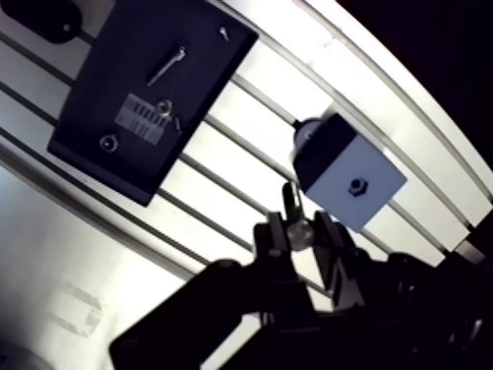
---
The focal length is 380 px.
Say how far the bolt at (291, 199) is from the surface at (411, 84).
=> 26 cm
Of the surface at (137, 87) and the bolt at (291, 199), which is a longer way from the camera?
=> the surface at (137, 87)
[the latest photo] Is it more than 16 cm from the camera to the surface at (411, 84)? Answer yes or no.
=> yes
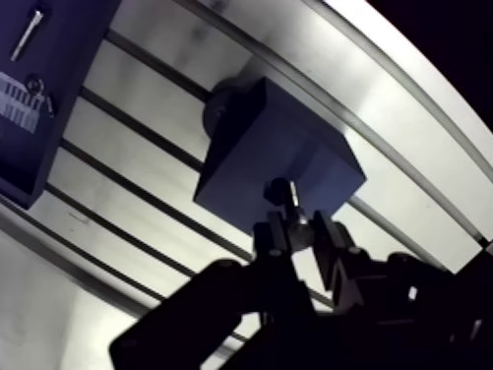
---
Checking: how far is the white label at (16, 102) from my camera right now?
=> 26 cm
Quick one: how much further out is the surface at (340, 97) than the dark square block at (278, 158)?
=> 5 cm
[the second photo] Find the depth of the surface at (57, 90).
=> 26 cm
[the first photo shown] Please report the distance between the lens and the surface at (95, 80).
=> 35 cm
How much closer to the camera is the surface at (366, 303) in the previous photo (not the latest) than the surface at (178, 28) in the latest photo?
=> 14 cm
